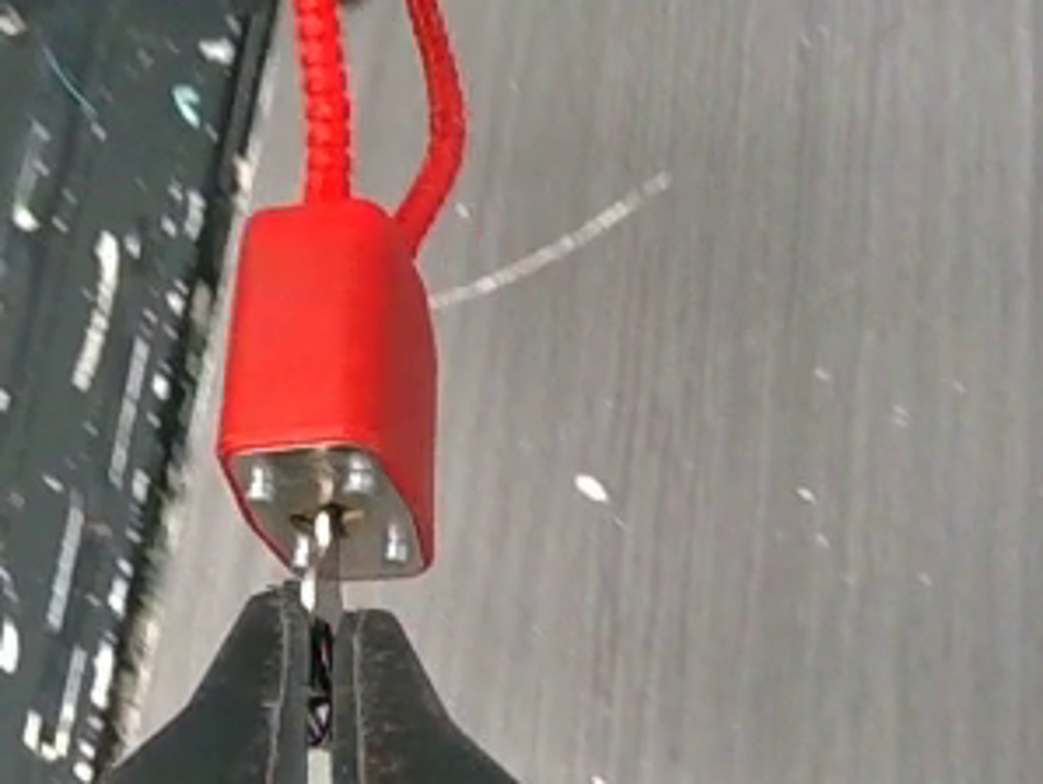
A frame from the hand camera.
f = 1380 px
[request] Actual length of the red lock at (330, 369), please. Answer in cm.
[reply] 3.3
